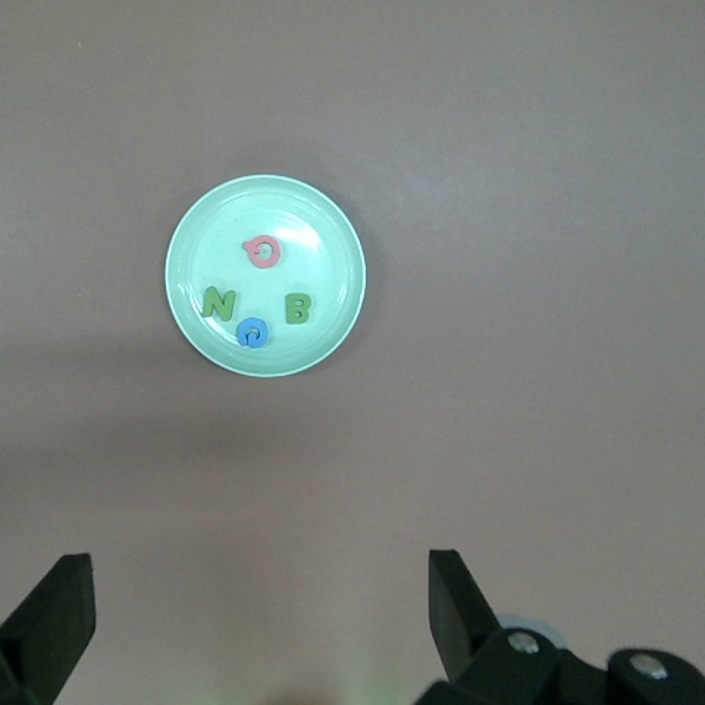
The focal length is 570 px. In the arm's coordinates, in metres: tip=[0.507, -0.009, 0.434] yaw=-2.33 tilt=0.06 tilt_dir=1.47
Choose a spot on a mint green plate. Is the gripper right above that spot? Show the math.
Mint green plate: pixel (263, 265)
Where the gripper would land: (304, 349)
Gap right in the picture ~ -0.042 m
Gap up in the picture ~ 0.086 m
Picture right, in the arm's axes = (cos(yaw), sin(yaw)) = (cos(-2.33), sin(-2.33)) = (-0.688, -0.725)
Picture up, in the arm's axes = (-sin(yaw), cos(yaw)) = (0.725, -0.688)
Move = gap right * picture right + gap up * picture up = -0.042 * (-0.688, -0.725) + 0.086 * (0.725, -0.688) = (0.091, -0.029) m
Goal = tip + move = (0.507, -0.009) + (0.091, -0.029) = (0.598, -0.038) m
Distance to move = sqrt(0.091**2 + (-0.029)**2) = 0.096 m
Lined up (within 0.02 m)? 0.096 >= 0.02, so no
